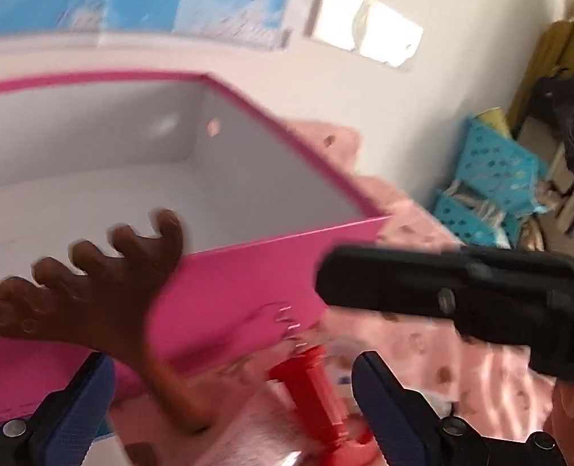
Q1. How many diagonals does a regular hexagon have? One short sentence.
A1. A regular hexagon has nine diagonals.

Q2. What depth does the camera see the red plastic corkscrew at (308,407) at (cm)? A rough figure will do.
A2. It's roughly 18 centimeters from the lens.

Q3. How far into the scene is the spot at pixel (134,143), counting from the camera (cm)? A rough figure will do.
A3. Around 33 centimeters.

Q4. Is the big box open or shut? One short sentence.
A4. It's open at the top, and you can see its pale inside walls.

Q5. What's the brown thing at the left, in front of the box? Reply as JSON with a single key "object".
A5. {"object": "brown hand-shaped tool with a handle, like a back scratcher"}

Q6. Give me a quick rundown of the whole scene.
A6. A large open box, pink outside and white inside, sits on a pink patterned cloth, with a brown hand-shaped tool and a red plastic item with a metal spiral in front of it. Dark gripper parts show along the bottom edge, and a blurry black object pokes in from the right. Behind are a pale wall and some turquoise baskets.

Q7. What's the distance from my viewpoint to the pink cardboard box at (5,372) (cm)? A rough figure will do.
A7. That's 10 centimeters.

